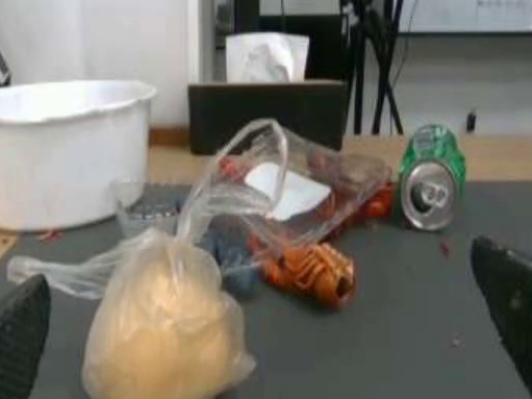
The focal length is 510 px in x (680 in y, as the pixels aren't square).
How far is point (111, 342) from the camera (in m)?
0.260
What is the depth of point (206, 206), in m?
0.328
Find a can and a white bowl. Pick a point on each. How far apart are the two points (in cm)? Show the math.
Can: pixel (432, 168), depth ≈ 48.1 cm
White bowl: pixel (44, 147), depth ≈ 47.1 cm
Difference in the image plane ≈ 36.5 cm
Depth difference = 48.1 - 47.1 = 1.0 cm
Total distance = √(difference in the image plane² + depth difference²) = √(36.5² + 1.0²) = 36.5 cm
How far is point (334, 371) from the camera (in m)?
0.311
